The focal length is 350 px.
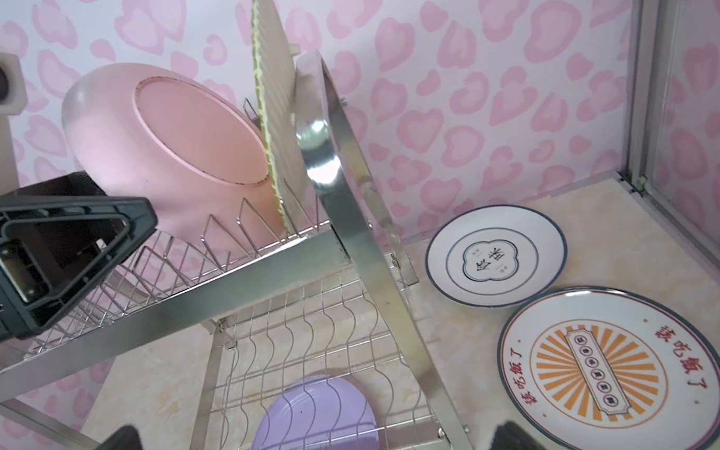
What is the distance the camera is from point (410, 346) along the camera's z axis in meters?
0.271

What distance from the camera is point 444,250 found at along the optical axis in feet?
2.090

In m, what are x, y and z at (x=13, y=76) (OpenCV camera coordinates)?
(-0.206, -0.083, 0.187)

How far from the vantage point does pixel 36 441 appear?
0.645 metres

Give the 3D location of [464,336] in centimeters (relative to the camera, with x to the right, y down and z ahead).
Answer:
(14.7, 15.2, 52.7)

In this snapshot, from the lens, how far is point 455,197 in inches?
26.96

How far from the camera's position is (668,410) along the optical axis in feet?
1.281

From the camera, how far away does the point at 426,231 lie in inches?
28.31

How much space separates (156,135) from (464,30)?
0.456m

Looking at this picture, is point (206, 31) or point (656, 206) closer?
point (206, 31)

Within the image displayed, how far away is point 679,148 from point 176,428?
903mm

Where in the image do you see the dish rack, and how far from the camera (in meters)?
[227,287], 0.220 meters

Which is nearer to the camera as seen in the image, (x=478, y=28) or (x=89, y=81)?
(x=89, y=81)

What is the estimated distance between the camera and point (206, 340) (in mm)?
723

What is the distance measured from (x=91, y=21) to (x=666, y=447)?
2.760 feet

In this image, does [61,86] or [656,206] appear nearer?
[61,86]

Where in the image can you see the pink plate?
(189, 145)

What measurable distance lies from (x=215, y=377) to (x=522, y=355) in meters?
0.511

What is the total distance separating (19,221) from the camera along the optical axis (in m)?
0.150
